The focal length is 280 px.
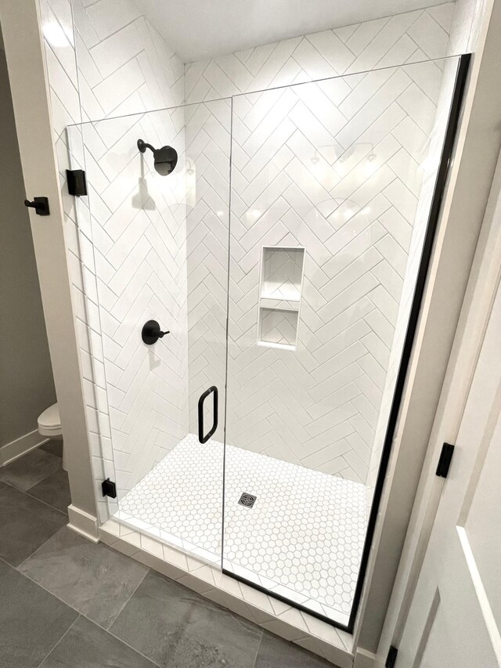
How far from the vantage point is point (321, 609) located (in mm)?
1173

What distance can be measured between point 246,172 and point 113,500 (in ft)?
6.68

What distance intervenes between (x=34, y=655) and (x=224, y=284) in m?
1.79

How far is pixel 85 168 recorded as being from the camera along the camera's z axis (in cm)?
119

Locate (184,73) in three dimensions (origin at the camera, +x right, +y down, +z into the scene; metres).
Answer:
(-0.40, -1.58, 1.71)

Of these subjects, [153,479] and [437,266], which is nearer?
[437,266]

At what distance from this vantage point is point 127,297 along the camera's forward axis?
1.51m

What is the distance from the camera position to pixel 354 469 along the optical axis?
1882mm

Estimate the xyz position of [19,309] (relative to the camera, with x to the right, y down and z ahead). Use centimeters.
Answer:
(-162, -17, 197)

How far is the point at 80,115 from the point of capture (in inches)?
45.0

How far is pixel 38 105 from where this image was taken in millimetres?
1025

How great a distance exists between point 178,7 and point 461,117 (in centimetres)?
147

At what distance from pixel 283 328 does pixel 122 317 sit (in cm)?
99

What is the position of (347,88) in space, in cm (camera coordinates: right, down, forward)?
(49, -124, 142)

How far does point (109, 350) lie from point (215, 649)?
1.34m

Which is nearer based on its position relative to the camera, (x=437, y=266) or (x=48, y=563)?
(x=437, y=266)

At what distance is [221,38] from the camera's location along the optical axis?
150 centimetres

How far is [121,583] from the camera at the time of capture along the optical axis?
133 cm

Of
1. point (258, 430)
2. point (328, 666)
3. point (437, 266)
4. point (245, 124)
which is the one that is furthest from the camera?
point (258, 430)

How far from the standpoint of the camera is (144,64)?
142cm

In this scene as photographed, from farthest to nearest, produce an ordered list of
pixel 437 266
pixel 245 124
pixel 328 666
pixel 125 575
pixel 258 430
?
pixel 258 430, pixel 245 124, pixel 125 575, pixel 328 666, pixel 437 266

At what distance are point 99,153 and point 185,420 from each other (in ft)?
5.25

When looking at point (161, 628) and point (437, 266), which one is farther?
point (161, 628)
